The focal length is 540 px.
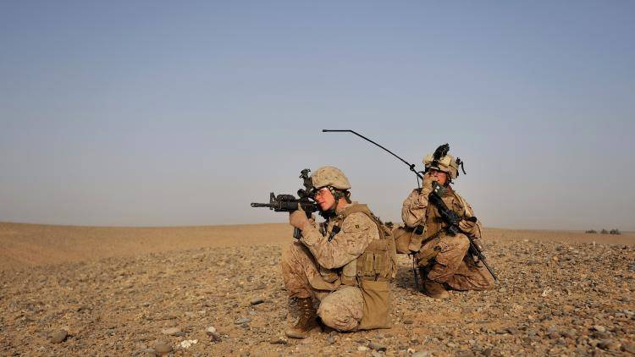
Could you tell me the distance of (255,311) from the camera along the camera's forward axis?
8.33m

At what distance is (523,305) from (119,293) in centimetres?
817

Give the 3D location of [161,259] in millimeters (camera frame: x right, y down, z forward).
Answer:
(-4399, 2277, 15078)

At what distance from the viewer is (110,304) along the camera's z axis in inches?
412

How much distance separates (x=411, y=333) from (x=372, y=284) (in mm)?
756

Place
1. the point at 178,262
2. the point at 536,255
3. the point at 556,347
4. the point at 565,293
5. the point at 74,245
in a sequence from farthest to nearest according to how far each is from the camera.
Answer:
the point at 74,245 > the point at 178,262 > the point at 536,255 > the point at 565,293 > the point at 556,347

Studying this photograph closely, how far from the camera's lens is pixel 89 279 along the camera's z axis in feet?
43.3

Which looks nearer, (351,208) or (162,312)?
(351,208)

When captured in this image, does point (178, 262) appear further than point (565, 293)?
Yes

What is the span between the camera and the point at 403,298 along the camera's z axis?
8.26 metres

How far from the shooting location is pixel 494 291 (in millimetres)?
8367

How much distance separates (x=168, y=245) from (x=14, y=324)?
1412 cm

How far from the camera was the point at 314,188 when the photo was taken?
6.55m

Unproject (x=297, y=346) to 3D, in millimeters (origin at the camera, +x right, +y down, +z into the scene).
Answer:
(-231, 1947, 6203)

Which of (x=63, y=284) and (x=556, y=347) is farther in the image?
(x=63, y=284)

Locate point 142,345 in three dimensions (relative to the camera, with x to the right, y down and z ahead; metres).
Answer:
(-2.31, 2.21, 7.08)

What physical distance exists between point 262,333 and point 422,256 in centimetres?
266

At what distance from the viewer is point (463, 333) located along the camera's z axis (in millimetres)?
6199

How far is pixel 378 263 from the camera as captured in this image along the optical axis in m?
6.33

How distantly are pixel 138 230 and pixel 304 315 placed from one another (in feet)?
74.9

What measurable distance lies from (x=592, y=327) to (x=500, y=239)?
9583mm

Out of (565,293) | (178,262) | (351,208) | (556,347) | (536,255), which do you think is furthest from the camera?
(178,262)

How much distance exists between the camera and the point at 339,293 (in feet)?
20.2
